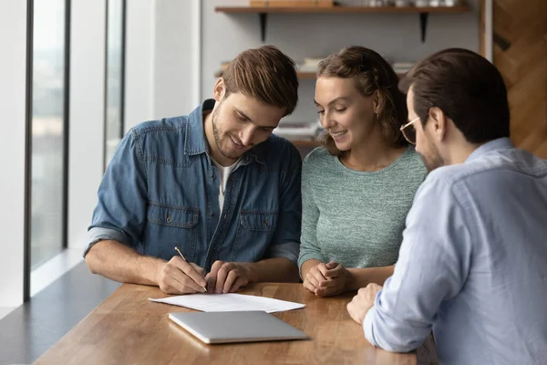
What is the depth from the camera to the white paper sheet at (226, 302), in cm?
194.2
